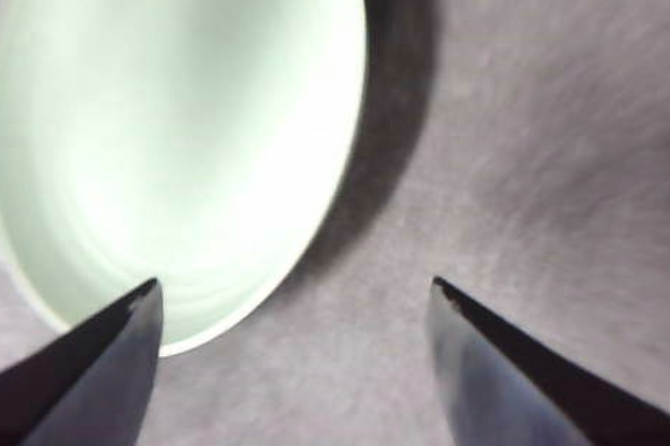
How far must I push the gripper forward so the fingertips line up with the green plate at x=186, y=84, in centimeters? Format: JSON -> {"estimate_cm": 14.7}
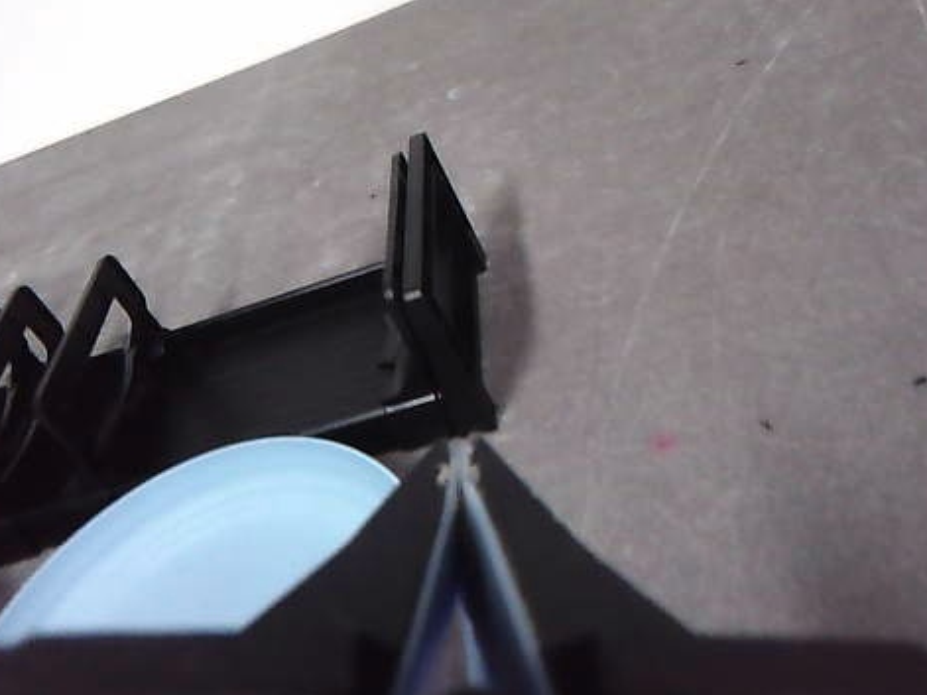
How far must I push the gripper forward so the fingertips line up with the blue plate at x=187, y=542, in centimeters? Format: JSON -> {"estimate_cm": 19.9}
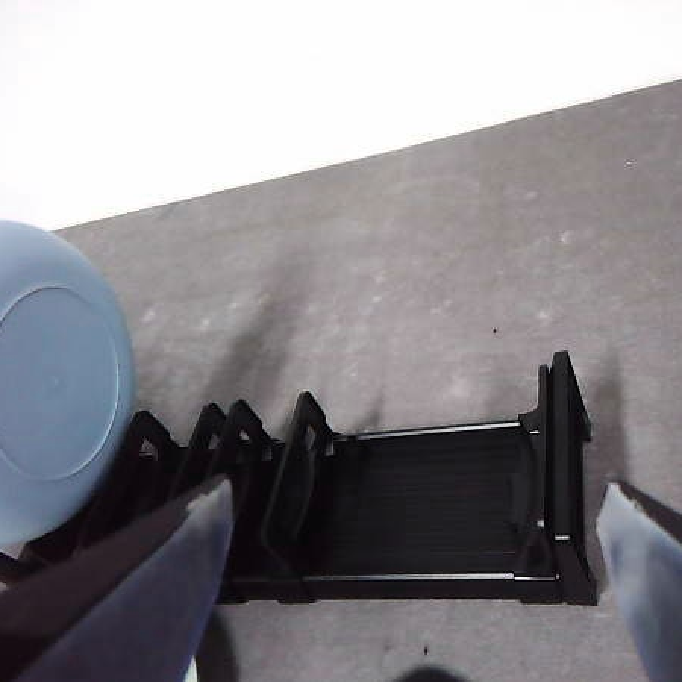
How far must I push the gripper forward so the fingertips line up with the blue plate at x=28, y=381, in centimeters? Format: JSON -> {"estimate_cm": 23.1}
